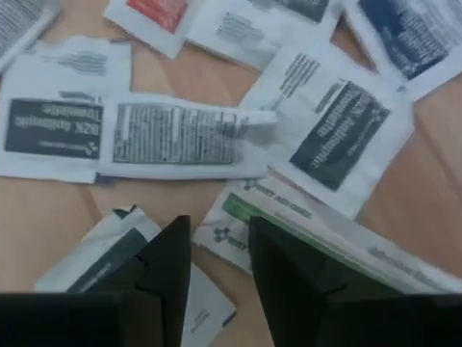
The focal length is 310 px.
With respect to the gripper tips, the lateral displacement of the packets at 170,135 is 0.7 in left.
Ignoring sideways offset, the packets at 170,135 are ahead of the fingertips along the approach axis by 0.6 in.
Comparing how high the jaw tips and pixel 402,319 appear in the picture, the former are higher.
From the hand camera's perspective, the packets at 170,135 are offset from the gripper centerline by 1.2 in up.
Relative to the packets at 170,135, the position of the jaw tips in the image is lower.
